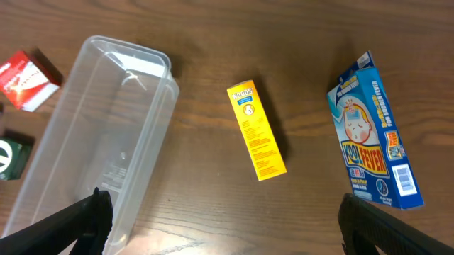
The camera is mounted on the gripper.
If the container seen at (98, 151) is the target, which direction of camera turn would worsen the aim, left or right?
A) right B) left
=> A)
A hand reaching in from which edge of the photo is less likely to knock the small dark green cardboard box seen at (15, 151), right or left?
A) left B) right
=> B)
